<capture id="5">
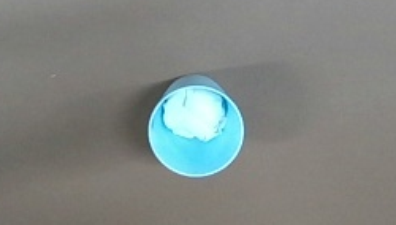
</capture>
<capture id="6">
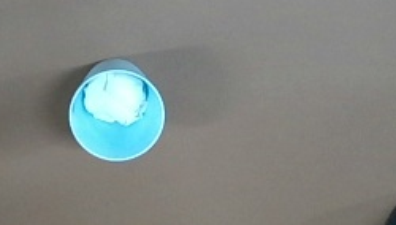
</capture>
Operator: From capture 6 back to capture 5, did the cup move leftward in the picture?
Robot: No.
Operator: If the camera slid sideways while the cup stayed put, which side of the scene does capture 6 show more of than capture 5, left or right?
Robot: Right.
